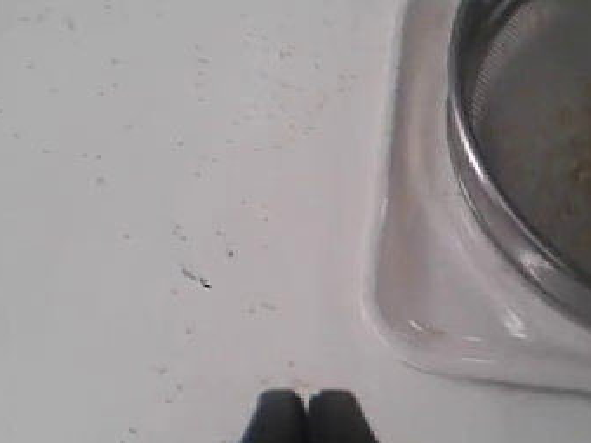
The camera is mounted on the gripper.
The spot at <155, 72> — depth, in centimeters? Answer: Roughly 38.7 cm.
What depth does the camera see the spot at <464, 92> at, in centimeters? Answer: Looks like 32.1 cm.
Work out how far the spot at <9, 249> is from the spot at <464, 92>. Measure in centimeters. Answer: I'd say 19.0 cm.
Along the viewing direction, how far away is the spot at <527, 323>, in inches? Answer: Somewhere near 12.8 in.
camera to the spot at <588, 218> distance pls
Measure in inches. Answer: It's roughly 13.4 in from the lens.
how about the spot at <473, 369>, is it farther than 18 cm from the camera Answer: yep
